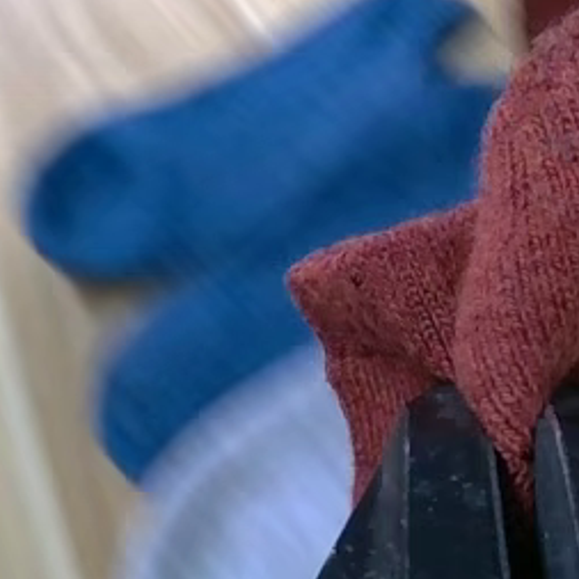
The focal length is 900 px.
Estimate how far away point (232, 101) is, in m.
0.346
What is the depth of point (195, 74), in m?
0.365
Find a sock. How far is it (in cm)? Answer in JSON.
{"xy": [177, 184], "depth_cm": 32.2}
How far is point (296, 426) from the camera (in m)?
0.253
